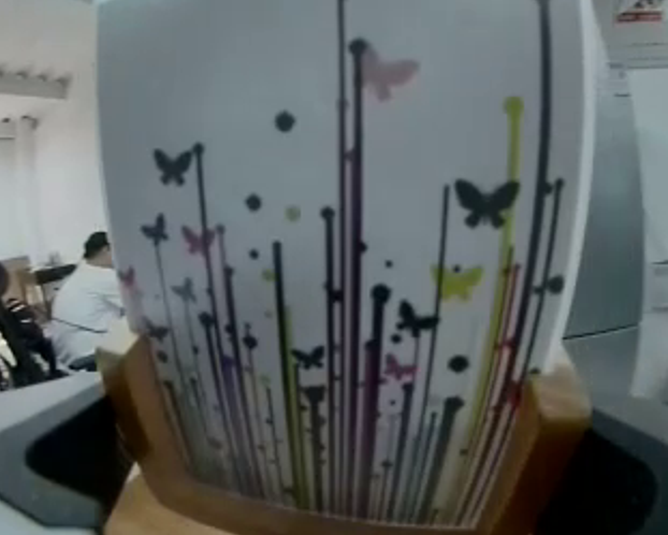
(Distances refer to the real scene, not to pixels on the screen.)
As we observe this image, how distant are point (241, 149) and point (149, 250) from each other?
41mm

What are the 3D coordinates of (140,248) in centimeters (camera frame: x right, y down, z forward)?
(-5.5, -0.5, 8.3)

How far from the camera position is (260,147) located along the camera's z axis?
0.069 meters

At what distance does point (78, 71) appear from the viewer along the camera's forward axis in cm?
254.6

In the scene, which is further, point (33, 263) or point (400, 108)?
point (33, 263)

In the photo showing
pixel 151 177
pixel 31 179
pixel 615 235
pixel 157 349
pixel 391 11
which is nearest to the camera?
pixel 391 11

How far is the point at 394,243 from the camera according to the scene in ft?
0.239

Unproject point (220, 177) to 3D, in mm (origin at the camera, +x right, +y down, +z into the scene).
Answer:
(-27, -21, 72)

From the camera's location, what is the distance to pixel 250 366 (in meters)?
0.091

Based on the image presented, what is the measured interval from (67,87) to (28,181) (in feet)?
4.378

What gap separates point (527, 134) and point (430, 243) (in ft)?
0.106

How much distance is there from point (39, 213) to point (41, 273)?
0.928 metres

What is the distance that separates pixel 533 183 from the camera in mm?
65

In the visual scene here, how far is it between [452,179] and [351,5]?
0.142 ft

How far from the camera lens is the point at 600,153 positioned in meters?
0.781

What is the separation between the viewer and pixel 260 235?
7.6 cm

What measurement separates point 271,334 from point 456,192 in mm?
58

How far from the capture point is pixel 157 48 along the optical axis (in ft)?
0.206

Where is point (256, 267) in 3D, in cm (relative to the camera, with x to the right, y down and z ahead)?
(-1.9, 0.0, 8.0)

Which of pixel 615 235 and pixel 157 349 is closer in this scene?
pixel 157 349

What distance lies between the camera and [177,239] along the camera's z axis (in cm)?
8.1

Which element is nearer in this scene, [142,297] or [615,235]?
[142,297]

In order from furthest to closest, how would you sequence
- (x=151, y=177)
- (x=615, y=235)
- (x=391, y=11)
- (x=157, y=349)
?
1. (x=615, y=235)
2. (x=157, y=349)
3. (x=151, y=177)
4. (x=391, y=11)
